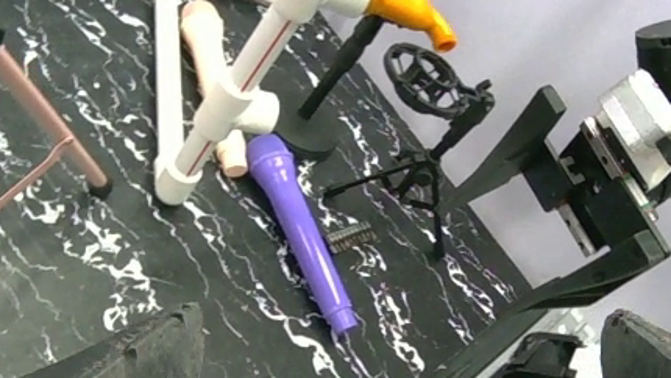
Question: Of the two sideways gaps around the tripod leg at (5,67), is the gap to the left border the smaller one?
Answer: yes

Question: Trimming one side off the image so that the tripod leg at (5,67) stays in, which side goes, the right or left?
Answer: right

